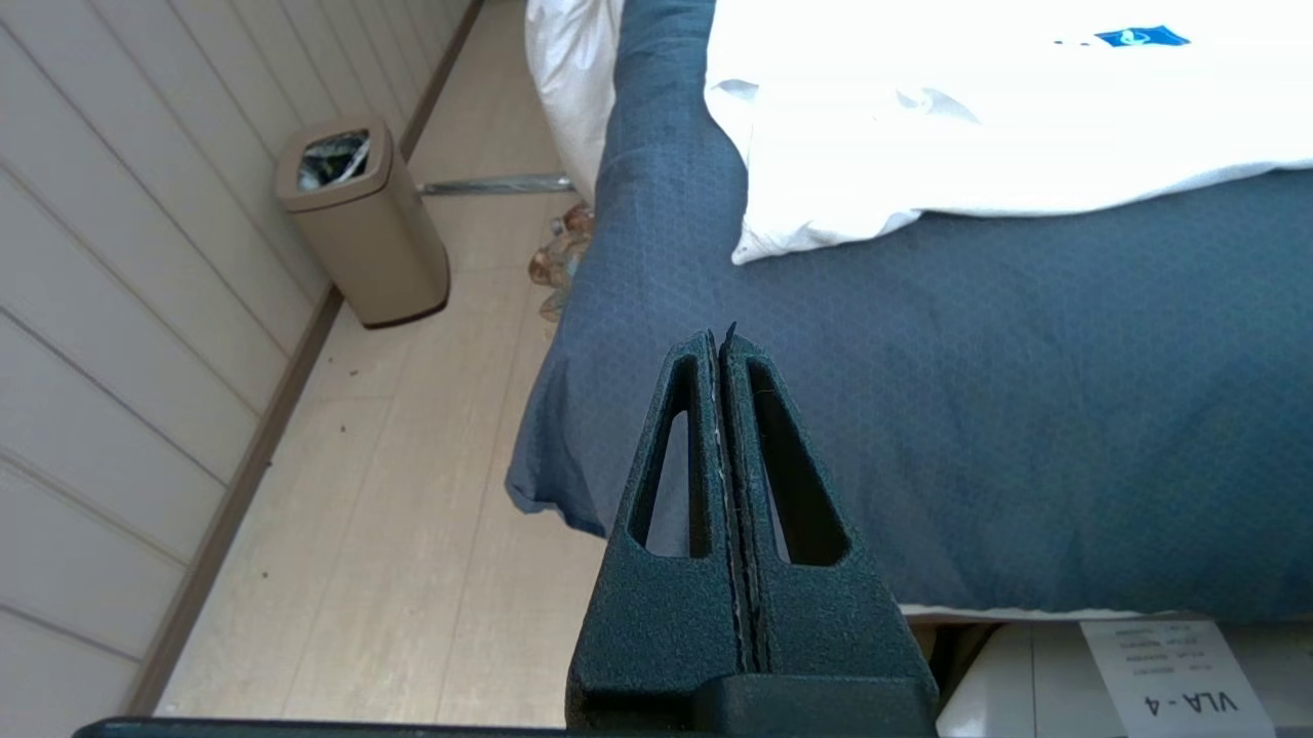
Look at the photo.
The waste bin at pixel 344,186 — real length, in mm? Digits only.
415
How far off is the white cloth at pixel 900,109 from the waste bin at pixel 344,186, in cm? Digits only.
105.4
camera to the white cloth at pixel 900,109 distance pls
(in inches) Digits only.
15.8
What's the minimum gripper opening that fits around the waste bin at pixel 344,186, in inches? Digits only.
8.6
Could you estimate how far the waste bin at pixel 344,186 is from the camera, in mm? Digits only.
1170
